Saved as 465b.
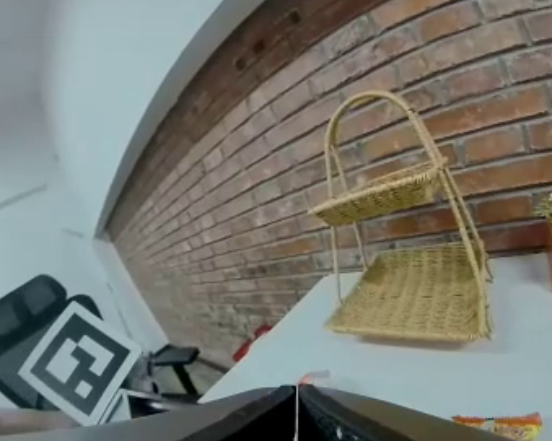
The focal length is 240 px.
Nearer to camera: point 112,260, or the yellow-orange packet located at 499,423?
yellow-orange packet located at 499,423

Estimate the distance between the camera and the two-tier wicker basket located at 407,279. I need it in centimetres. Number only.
41.9

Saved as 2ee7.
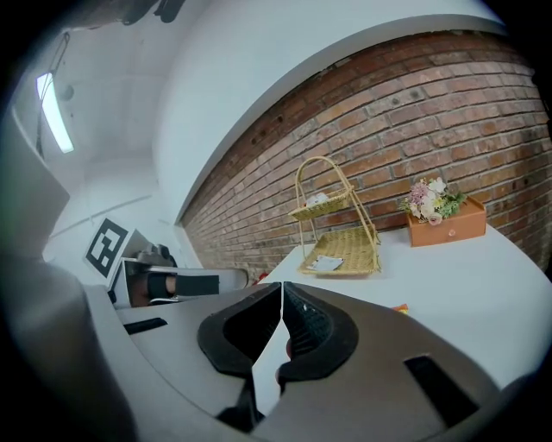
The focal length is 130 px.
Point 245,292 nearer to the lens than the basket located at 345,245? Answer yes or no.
Yes.

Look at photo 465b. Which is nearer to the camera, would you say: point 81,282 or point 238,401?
point 238,401

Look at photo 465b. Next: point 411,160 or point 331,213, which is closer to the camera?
point 331,213

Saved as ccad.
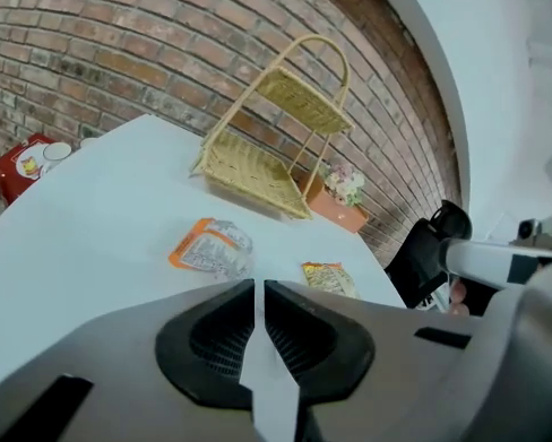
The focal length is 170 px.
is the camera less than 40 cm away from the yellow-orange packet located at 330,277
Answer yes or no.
Yes.

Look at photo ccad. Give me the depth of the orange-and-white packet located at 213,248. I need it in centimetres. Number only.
15.3

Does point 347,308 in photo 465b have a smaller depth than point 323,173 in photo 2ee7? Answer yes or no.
Yes.

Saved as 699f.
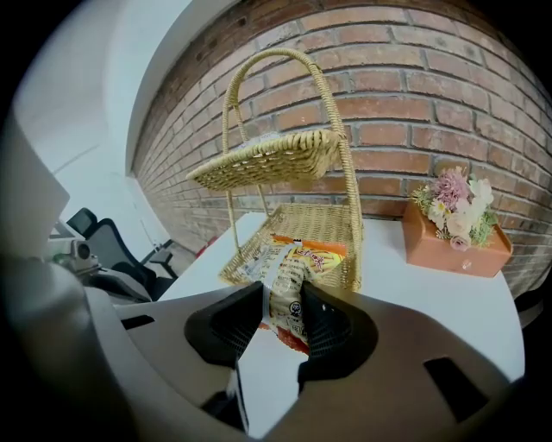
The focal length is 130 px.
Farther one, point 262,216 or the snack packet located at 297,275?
point 262,216

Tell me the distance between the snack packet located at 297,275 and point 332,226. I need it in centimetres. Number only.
23.1

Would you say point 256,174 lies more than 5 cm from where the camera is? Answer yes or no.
Yes.

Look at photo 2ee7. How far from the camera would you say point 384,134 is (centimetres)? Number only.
33.3

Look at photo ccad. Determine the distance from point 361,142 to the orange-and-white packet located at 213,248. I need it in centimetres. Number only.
64.2

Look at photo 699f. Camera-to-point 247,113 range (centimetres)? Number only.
29.9

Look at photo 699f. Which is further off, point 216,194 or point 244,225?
point 216,194

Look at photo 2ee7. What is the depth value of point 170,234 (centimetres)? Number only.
202.2

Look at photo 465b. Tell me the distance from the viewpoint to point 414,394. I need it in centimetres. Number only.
20.7

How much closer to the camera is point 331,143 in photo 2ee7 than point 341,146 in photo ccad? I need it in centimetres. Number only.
11.0

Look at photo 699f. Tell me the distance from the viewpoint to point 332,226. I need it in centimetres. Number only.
29.8

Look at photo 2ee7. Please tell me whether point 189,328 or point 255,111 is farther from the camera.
point 255,111

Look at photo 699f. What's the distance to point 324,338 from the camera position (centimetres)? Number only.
6.4

